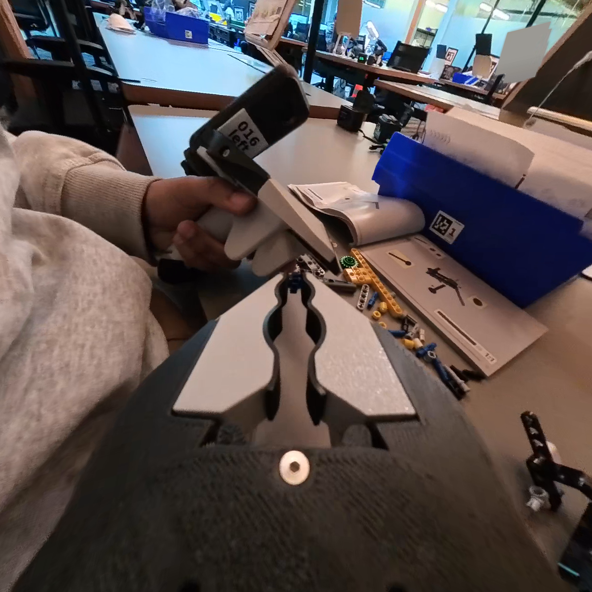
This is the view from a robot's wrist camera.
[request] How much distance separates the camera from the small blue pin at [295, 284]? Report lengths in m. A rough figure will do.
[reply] The small blue pin at [295, 284] sits about 0.14m away.
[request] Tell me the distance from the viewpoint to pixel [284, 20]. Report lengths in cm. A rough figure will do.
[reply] 93cm from the camera.
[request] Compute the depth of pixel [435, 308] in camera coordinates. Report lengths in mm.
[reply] Approximately 260mm.
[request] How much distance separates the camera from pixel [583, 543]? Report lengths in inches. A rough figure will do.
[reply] The camera is 5in from pixel [583, 543].
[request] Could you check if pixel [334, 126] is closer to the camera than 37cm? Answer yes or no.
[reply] No.
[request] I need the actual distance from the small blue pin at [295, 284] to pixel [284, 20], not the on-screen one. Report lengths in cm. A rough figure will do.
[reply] 129cm
